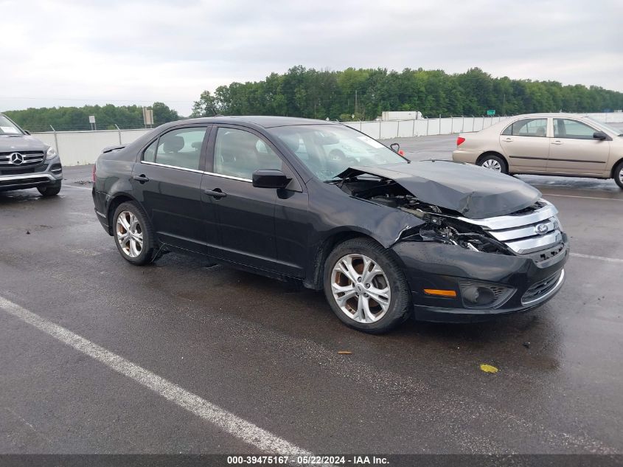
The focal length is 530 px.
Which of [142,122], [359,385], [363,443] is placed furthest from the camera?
[142,122]

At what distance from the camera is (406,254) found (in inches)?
151

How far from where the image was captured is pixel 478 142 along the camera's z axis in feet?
40.1

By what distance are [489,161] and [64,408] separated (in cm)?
1076

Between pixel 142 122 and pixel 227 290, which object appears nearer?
pixel 227 290

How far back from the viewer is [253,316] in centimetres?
460

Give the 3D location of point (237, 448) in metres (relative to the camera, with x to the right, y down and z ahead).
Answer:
(-0.39, 1.12, 2.79)

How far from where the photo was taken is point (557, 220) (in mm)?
4406

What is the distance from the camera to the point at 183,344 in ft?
13.3

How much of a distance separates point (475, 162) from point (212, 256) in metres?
8.75

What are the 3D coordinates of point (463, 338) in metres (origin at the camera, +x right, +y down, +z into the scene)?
(1.16, 0.81, 4.08)

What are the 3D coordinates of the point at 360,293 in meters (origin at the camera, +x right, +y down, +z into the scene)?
(0.38, 0.47, 4.12)

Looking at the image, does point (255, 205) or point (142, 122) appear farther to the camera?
point (142, 122)

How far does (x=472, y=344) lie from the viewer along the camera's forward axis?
3.97m

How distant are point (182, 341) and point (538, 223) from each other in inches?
114

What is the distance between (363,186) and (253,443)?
7.59ft

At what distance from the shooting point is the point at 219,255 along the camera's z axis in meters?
5.10

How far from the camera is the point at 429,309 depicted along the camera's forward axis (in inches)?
152

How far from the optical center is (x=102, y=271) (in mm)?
5914

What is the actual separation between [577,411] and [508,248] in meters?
1.17

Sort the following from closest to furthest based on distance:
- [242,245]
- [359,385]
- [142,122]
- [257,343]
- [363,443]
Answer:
1. [363,443]
2. [359,385]
3. [257,343]
4. [242,245]
5. [142,122]

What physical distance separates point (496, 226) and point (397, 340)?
3.66ft

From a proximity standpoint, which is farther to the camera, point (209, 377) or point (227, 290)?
point (227, 290)
